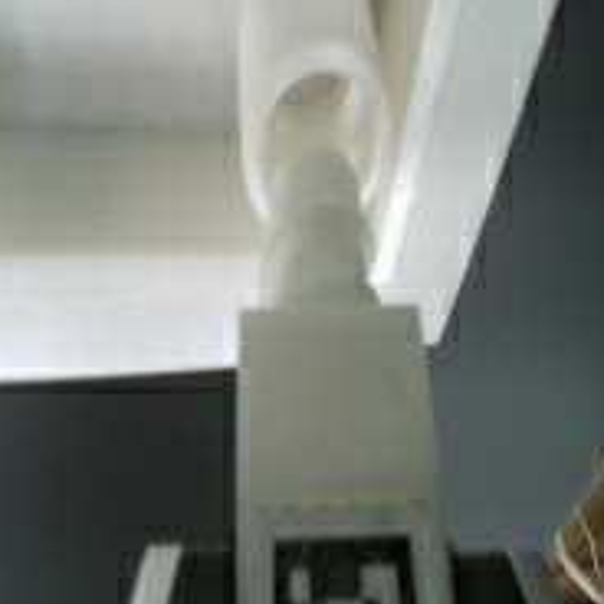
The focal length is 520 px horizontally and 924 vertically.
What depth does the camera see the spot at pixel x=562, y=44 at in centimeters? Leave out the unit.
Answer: 14.8
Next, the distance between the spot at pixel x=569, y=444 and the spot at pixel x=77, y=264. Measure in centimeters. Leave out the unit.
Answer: 24.1
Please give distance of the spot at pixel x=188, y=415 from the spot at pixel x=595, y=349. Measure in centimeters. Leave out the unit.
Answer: 17.4
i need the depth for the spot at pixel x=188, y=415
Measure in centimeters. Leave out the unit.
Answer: 20.5
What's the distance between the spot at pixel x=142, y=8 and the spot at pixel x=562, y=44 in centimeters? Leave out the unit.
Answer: 11.5
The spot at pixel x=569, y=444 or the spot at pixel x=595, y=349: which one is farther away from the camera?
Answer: spot at pixel x=569, y=444
